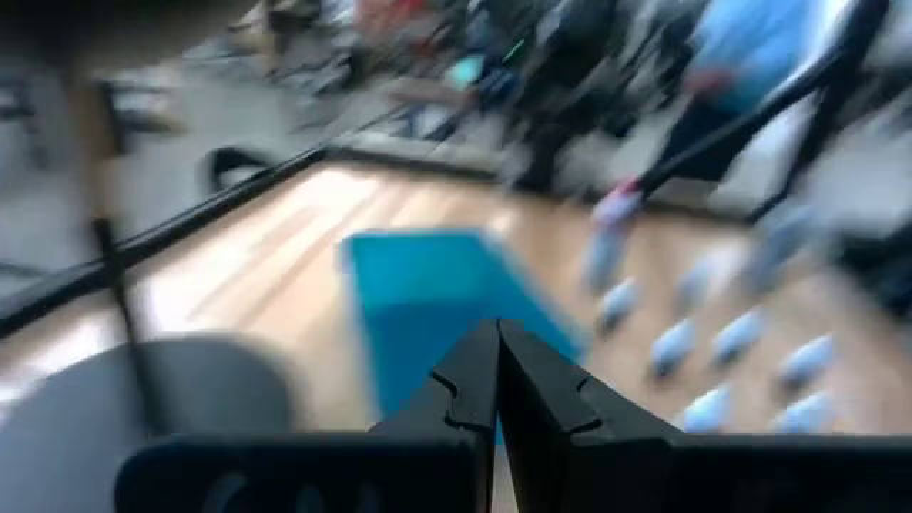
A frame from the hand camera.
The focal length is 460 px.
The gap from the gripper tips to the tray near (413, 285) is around 32 centimetres.
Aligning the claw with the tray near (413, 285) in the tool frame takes 5 centimetres left and 11 centimetres down.
